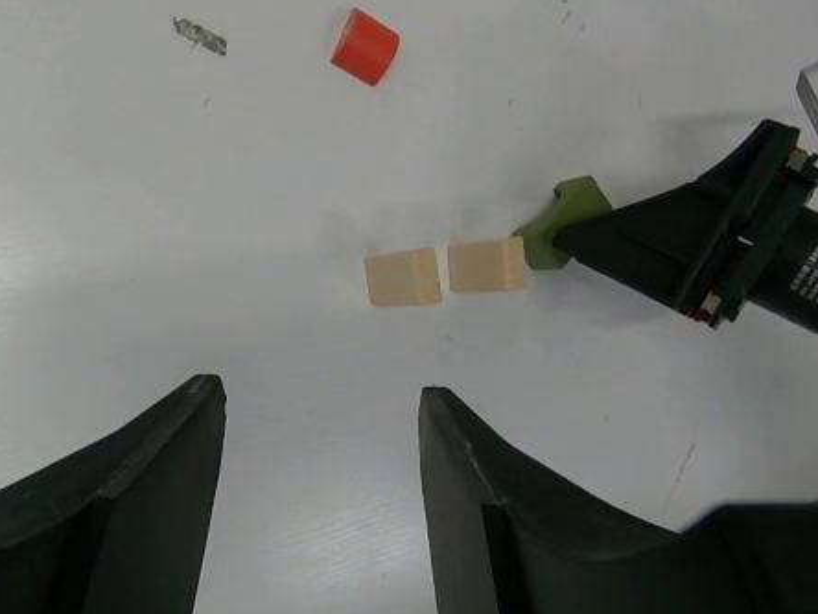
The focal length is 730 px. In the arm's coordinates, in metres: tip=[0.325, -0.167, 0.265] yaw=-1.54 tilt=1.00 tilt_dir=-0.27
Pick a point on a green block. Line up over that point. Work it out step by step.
Green block: pixel (581, 198)
Spot straight below the gripper: (131, 365)
Offset right in the picture ≈ 0.268 m
Offset up in the picture ≈ 0.107 m
Picture right, in the arm's axes = (cos(yaw), sin(yaw)) = (cos(-1.54), sin(-1.54)) = (0.031, -1.000)
Picture up, in the arm's axes = (-sin(yaw), cos(yaw)) = (1.000, 0.031)
Move = offset right × picture right + offset up × picture up = 0.268 × (0.031, -1.000) + 0.107 × (1.000, 0.031) = (0.115, -0.265) m
Goal = tip + move = (0.325, -0.167) + (0.115, -0.265) = (0.440, -0.432) m
Length of the move = √(0.115² + (-0.265)²) = 0.289 m
Lined up to begin with (within 0.02 m)? 0.289 ≥ 0.02, so no
